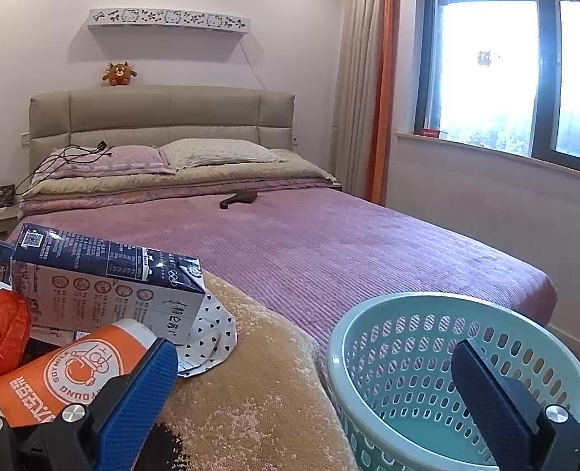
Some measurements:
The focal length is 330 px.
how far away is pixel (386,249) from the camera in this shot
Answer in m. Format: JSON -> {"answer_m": 1.02}
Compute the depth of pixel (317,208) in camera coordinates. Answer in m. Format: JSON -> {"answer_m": 1.48}
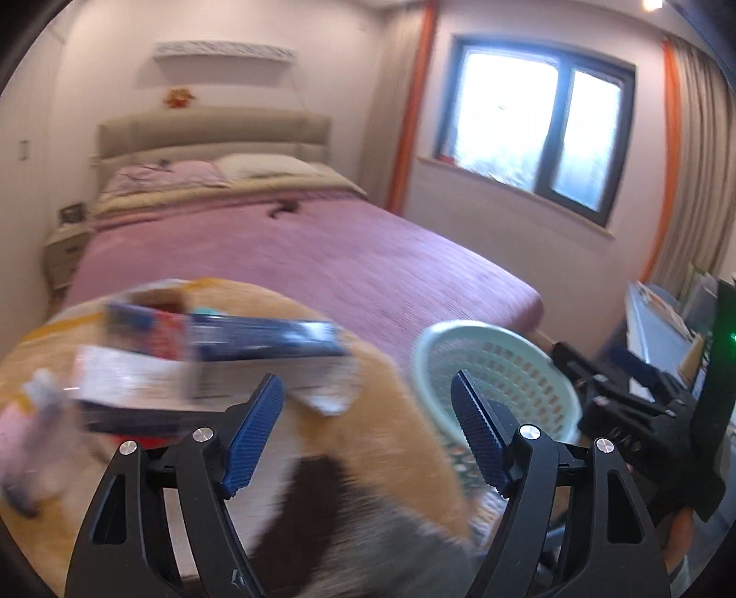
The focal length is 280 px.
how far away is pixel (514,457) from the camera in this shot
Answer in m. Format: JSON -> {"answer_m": 0.07}
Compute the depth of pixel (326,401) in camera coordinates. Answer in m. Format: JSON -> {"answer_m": 0.23}
